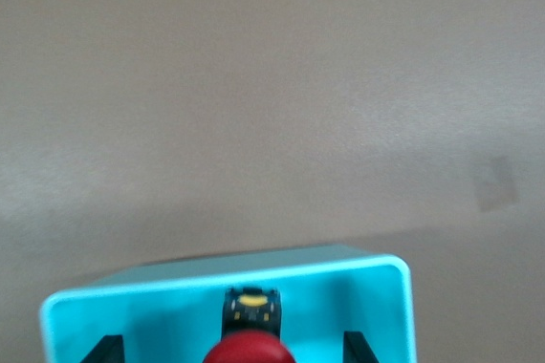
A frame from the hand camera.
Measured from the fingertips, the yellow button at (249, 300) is 2 cm away.
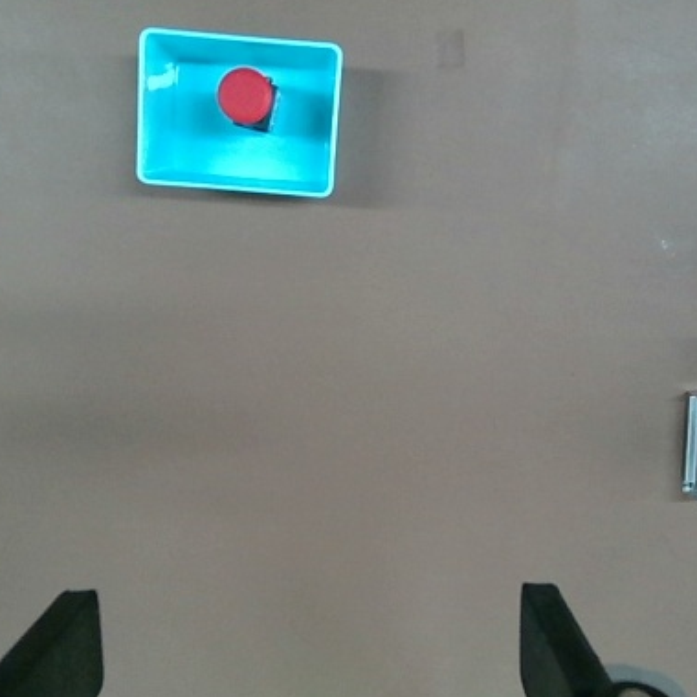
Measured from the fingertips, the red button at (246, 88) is 41 cm away.
